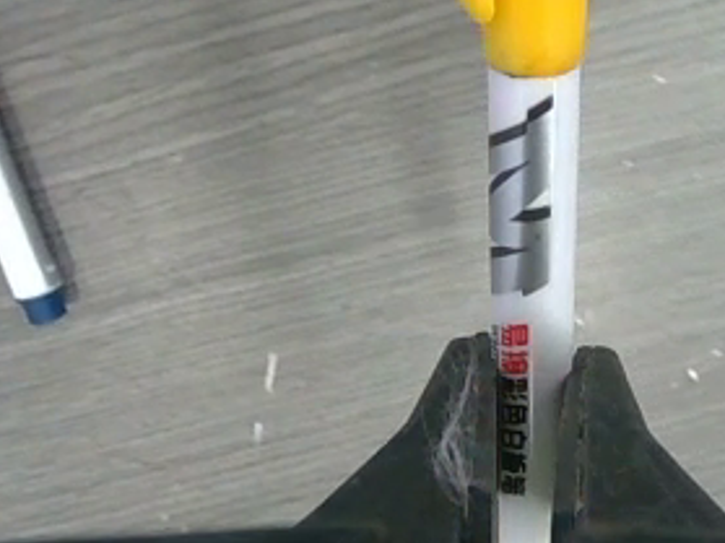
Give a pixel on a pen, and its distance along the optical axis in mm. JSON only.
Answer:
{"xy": [528, 211], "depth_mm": 113}

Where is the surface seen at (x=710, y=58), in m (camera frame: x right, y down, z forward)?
(0.081, -0.050, 0.226)

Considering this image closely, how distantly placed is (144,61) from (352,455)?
0.361 ft

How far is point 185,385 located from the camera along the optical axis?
0.263 metres

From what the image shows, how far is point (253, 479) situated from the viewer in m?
0.272

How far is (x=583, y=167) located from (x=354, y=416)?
8.6 centimetres

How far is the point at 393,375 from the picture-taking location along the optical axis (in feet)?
0.852

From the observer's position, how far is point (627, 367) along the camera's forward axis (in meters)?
0.256

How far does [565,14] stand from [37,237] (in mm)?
172

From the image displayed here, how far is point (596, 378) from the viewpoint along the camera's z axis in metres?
0.122

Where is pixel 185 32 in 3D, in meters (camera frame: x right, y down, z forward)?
(-0.038, -0.053, 0.232)

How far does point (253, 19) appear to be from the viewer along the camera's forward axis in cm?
23.0

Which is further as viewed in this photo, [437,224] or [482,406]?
[437,224]

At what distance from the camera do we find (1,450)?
0.894 ft

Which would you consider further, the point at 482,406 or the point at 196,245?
the point at 196,245

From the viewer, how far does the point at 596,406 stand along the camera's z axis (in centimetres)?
11.2

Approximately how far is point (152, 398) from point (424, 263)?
7.6 cm

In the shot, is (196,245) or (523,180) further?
(196,245)
